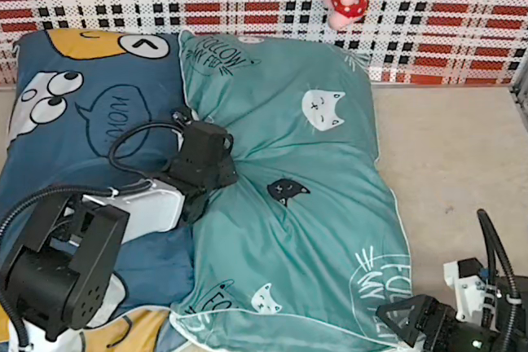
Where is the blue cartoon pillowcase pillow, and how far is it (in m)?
(89, 107), 0.997 m
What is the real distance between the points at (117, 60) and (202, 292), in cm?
46.1
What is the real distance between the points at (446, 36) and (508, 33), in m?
0.120
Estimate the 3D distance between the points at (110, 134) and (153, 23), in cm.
31.4
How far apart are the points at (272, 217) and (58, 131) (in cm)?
37.5
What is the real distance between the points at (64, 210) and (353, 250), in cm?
46.2
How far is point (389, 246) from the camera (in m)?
0.908
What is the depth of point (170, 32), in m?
1.192
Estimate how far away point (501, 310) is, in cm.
68.9
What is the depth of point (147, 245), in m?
0.866
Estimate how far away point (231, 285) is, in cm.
90.9
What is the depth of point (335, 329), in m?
0.891
